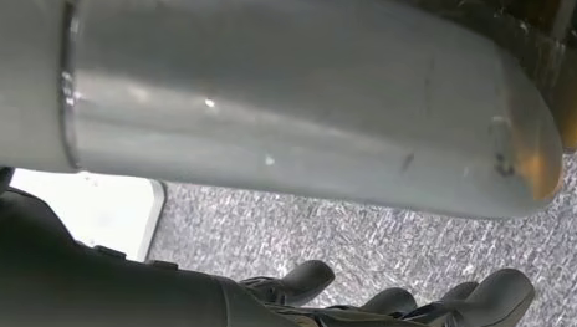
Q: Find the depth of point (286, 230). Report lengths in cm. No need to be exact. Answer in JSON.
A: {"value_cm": 84}
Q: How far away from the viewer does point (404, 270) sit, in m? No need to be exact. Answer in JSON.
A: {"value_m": 0.64}
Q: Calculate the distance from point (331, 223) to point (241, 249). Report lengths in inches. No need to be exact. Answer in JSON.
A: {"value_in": 9}
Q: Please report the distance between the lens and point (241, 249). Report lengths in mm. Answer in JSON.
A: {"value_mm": 939}
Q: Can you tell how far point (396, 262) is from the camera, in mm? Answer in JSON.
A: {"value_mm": 654}
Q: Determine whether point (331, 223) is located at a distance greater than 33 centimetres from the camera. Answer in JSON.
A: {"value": true}
